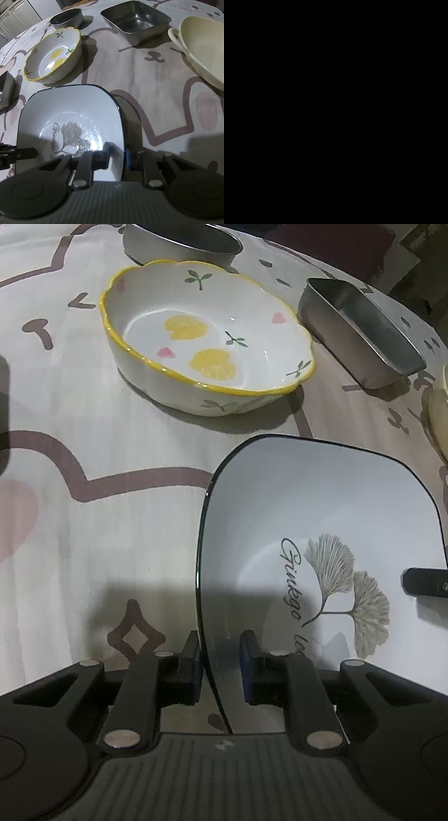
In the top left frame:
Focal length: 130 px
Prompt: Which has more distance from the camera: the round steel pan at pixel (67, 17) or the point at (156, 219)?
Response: the round steel pan at pixel (67, 17)

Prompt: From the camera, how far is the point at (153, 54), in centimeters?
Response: 17.9 cm

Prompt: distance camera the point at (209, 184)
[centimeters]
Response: 4.2 cm

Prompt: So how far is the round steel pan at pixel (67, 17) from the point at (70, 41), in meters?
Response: 0.129 m

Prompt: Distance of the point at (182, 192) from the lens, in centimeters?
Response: 4.2 cm

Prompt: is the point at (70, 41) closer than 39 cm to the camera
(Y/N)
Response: Y

